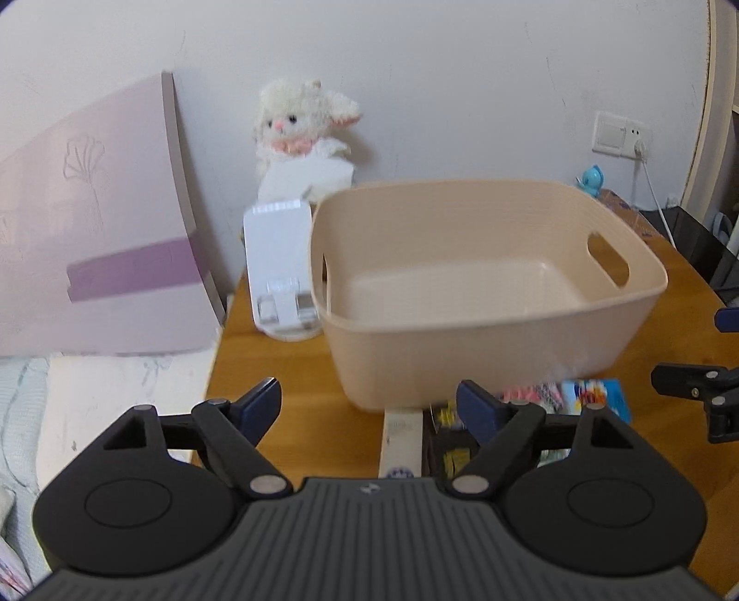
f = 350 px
Now find how far the surface at (x=408, y=309) is from the white plush lamb near (x=300, y=124). Don't guess: give "not visible" if it isn't shown.
29.2 centimeters.

what is distance of the surface at (x=463, y=245) to the camera
39.3 centimeters.

Can you see the white phone stand? True or false?
True.

